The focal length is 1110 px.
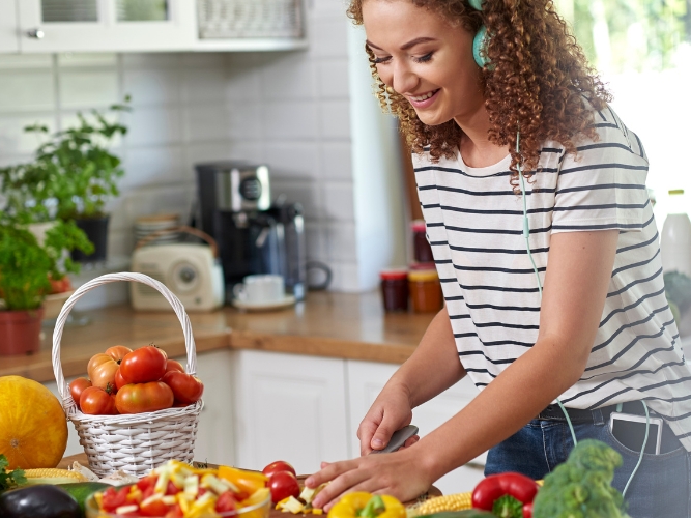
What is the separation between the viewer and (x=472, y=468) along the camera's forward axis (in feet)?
7.73

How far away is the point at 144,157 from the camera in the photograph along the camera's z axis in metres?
3.22

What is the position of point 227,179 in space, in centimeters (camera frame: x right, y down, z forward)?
(-32, -22, 302)

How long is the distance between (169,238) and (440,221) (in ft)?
5.39

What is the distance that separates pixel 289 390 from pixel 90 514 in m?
1.59

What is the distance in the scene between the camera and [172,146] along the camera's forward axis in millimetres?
3298

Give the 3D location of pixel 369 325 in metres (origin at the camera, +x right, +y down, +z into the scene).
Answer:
(0.06, 0.16, 2.64)

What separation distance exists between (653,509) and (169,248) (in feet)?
5.89

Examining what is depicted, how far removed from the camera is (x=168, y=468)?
1069 mm

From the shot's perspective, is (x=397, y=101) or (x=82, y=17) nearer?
(x=397, y=101)

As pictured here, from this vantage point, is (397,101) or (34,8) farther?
(34,8)

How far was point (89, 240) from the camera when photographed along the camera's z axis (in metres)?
2.89

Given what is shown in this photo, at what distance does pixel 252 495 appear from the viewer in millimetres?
1060

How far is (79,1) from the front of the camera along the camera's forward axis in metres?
2.59

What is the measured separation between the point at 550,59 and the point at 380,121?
72.1 inches

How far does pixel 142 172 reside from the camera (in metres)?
3.22

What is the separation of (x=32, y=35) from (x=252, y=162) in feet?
3.20

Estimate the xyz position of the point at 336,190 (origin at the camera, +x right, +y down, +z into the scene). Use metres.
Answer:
(-0.03, -0.20, 3.14)

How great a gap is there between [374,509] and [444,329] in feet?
1.90

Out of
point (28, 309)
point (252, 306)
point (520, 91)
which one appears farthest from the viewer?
point (252, 306)

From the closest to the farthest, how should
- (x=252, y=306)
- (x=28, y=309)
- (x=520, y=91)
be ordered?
(x=520, y=91)
(x=28, y=309)
(x=252, y=306)

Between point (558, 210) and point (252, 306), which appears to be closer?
point (558, 210)

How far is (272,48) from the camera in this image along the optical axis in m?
3.06
